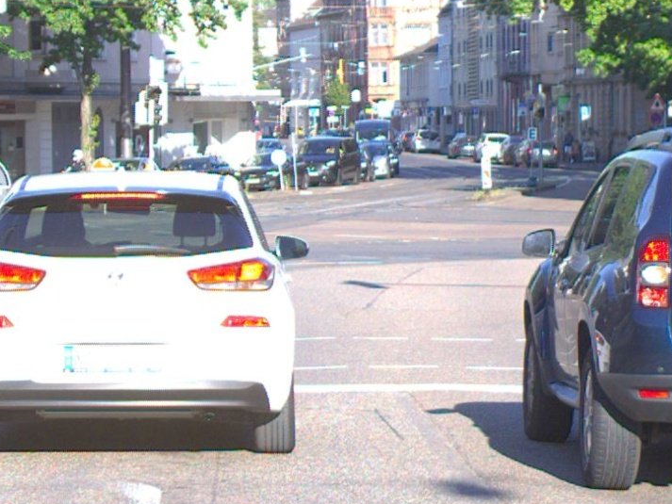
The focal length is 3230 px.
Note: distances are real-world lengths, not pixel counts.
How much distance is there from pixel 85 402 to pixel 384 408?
443 centimetres

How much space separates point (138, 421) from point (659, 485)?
2.83 m

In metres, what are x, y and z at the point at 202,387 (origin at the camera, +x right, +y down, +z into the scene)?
(-0.66, 0.67, 15.96)

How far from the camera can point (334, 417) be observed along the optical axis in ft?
63.6

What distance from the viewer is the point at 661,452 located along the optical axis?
14677mm

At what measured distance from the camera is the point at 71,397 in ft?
52.5

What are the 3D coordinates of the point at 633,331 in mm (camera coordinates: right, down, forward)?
(1314, 348, 14310)

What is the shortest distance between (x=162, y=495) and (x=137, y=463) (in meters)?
1.51

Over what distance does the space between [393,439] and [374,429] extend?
64 cm

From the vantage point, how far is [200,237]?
16067 millimetres

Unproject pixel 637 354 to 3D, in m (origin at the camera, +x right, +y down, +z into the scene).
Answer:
(1.34, 0.45, 14.34)

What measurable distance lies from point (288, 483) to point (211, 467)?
91cm

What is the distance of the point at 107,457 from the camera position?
16712mm

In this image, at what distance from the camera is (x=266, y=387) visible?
52.7 feet

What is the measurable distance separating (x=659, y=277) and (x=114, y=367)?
3129 mm

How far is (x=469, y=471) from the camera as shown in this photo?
638 inches

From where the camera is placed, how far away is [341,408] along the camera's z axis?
66.4 ft

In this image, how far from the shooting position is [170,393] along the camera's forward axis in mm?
16014
